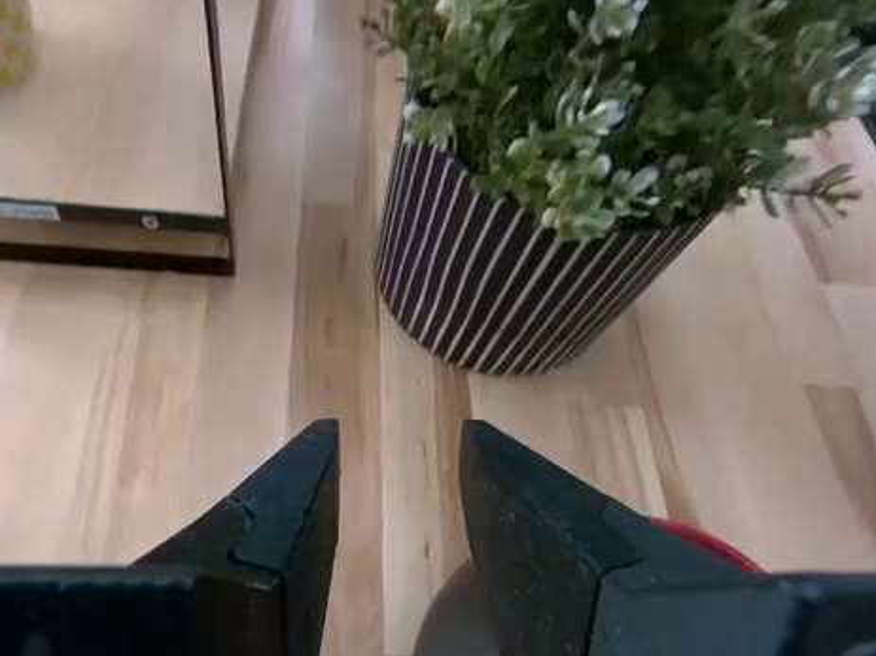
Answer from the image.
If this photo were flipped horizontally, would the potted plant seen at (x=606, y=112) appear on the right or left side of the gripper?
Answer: left
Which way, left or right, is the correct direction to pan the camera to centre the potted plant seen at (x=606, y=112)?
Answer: right
